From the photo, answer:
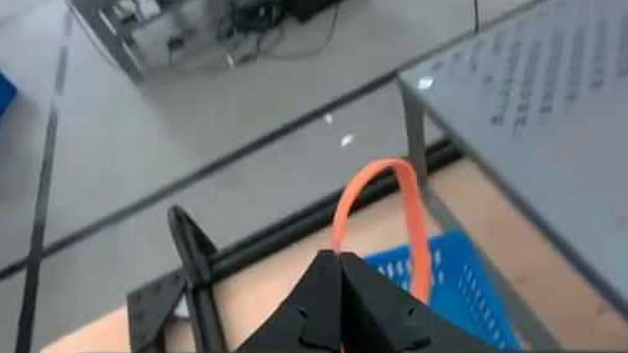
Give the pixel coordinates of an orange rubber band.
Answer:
[380, 211]

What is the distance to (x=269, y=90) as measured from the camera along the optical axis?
6.467 feet

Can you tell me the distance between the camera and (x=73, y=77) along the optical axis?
266.7 centimetres

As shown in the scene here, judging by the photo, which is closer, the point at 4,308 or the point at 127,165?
the point at 4,308

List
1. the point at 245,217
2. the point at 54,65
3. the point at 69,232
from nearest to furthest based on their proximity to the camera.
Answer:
the point at 245,217, the point at 69,232, the point at 54,65

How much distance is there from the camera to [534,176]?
0.194 metres

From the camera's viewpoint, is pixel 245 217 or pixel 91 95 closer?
pixel 245 217

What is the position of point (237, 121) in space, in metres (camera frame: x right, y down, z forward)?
(-0.355, -0.253, 1.883)

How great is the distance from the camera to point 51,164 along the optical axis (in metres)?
2.102

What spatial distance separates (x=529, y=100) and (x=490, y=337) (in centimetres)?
14.5

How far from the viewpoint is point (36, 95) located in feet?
8.749

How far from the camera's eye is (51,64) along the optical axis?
290.9cm

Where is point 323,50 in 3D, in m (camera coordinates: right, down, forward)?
(0.047, -0.626, 2.048)

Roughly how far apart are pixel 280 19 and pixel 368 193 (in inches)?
86.42

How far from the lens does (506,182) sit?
7.77 inches

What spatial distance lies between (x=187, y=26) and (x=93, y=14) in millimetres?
593

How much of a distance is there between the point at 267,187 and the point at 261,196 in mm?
45

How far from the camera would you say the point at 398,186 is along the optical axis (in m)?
0.380
